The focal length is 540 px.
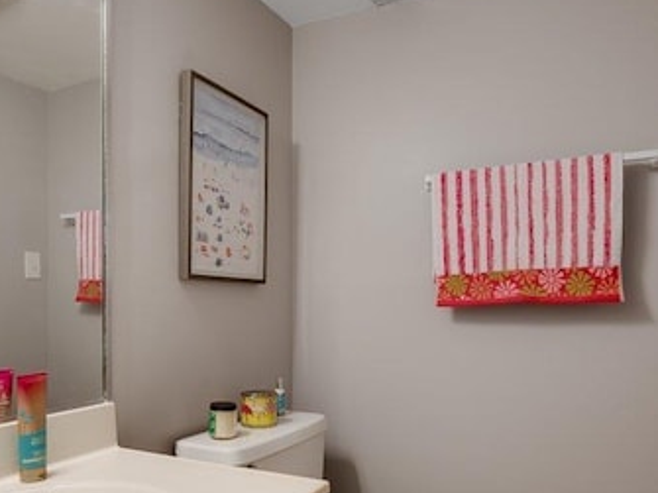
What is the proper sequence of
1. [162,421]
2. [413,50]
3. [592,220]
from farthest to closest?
[413,50] > [592,220] > [162,421]

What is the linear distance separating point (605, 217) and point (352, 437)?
1045 mm

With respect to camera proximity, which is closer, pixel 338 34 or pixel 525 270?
pixel 525 270

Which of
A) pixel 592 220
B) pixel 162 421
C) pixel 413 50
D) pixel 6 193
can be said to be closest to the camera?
pixel 6 193

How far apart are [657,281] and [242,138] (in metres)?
1.27

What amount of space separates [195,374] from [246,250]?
1.44ft

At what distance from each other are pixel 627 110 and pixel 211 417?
1.46 metres

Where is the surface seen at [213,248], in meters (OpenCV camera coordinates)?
(-0.34, 0.01, 1.57)

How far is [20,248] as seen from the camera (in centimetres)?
106

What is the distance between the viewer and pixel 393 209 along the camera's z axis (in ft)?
6.25

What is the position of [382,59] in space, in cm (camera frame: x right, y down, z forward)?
(17, -63, 197)

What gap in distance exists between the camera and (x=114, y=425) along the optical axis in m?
1.17

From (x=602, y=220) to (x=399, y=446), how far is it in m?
0.93

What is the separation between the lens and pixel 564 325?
1.67m

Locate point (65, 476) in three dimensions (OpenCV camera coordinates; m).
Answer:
(-0.50, 0.44, 0.95)

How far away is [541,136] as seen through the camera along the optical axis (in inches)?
69.1

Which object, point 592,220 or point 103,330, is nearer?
point 103,330

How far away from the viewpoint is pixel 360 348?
1900 millimetres

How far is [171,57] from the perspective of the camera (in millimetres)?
1490

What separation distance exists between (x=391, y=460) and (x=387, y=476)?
0.06m

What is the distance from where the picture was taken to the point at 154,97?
1.42 m

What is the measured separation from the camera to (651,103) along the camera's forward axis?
5.45 feet

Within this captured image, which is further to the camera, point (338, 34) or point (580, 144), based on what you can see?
point (338, 34)
